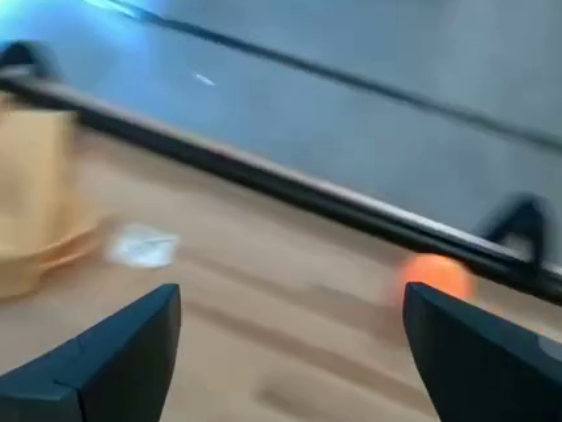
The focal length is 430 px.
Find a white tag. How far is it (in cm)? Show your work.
Location: (142, 247)
Endpoints: (112, 239), (173, 256)
Size in the image = √((173 - 112)² + (256 - 239)²) = 63 px
Physical size ≈ 6.1 cm
Depth = focal length · physical size / size in the image = 430 · 6.1 / 63 = 41.6 cm
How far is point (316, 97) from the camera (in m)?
1.655
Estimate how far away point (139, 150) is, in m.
0.455
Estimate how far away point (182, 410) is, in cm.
32.0
